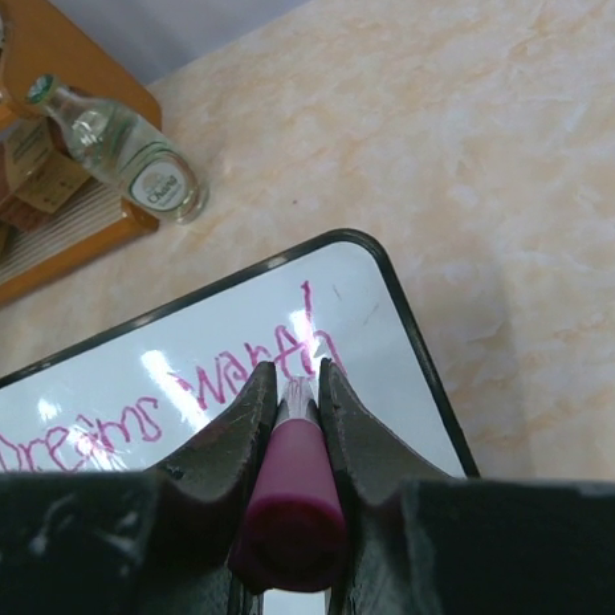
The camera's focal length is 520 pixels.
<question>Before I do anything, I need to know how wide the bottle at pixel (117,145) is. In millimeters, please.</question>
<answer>61 millimeters</answer>
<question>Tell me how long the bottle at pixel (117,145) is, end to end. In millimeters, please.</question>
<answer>164 millimeters</answer>
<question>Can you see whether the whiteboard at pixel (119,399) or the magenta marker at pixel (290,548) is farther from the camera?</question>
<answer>The whiteboard</answer>
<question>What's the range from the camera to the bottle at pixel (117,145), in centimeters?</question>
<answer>42 centimeters</answer>
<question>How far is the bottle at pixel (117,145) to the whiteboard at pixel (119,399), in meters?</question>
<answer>0.24 meters</answer>
